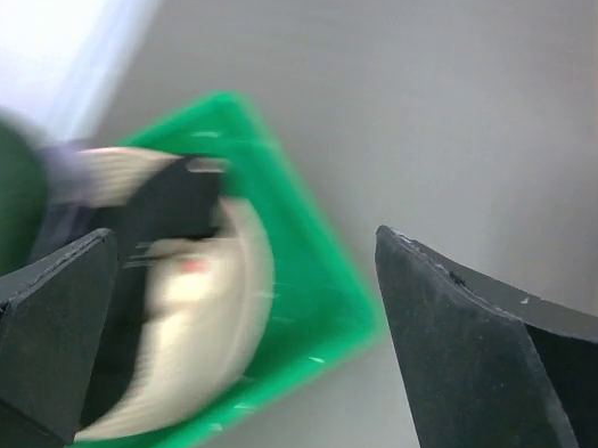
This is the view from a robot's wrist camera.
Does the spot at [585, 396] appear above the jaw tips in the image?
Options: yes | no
no

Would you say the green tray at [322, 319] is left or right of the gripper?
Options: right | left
right

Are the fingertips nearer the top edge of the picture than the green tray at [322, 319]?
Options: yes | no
yes

